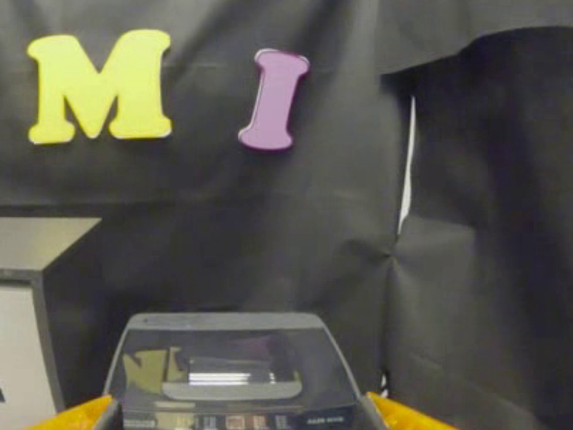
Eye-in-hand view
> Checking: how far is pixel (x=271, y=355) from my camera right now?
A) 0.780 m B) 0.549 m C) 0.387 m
A) 0.780 m
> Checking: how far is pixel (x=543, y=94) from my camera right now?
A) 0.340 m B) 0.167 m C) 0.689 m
C) 0.689 m
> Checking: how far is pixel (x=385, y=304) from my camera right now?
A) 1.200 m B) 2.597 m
A) 1.200 m
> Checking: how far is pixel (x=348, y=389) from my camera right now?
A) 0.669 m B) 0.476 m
A) 0.669 m
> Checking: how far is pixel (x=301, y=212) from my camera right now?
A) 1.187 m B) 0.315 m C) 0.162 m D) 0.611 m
A) 1.187 m
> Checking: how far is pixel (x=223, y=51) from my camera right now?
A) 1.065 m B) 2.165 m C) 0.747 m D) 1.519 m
A) 1.065 m
